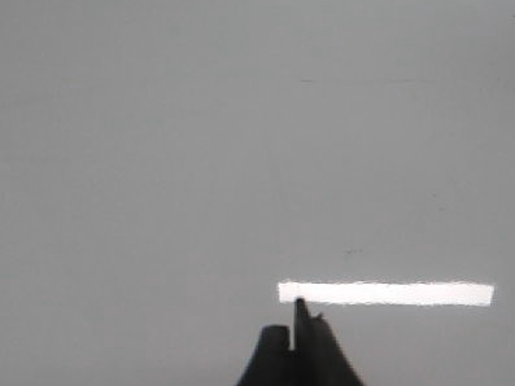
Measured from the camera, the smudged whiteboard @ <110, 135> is 35.4 cm away.
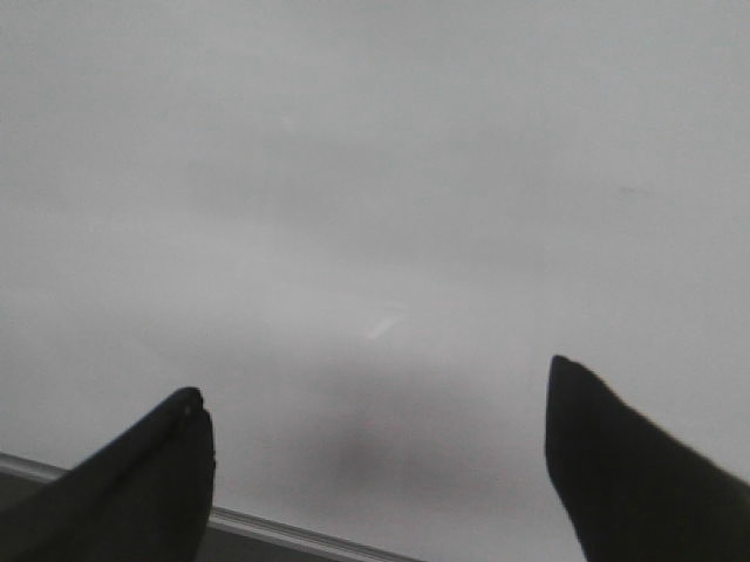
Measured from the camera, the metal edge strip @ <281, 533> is 35.3 cm away.
